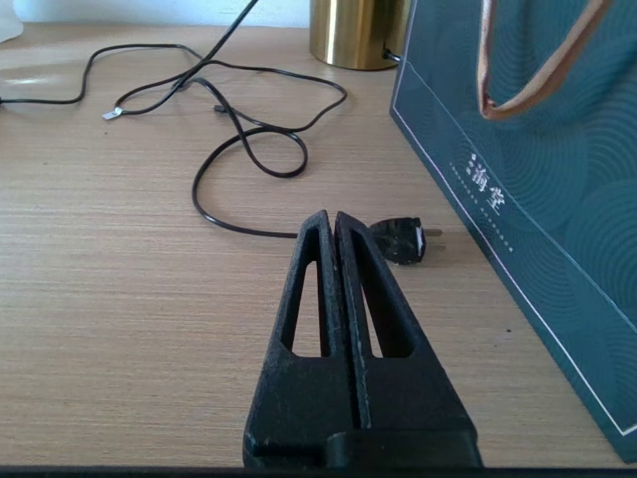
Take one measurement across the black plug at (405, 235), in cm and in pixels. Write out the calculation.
Real size ≈ 3.0 cm
Endpoints: (405, 217), (405, 264)
Size in the image = 264 − 217 = 47 px
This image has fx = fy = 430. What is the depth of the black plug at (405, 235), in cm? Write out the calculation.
Depth = focal length × real size ÷ size in the image = 430 × 3.0 ÷ 47 = 27.4 cm
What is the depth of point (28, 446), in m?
0.20
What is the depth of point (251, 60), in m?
0.47
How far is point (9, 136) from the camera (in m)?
0.37
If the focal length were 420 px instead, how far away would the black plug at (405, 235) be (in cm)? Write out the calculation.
Depth = focal length × real size ÷ size in the image = 420 × 3.0 ÷ 47 = 26.8 cm
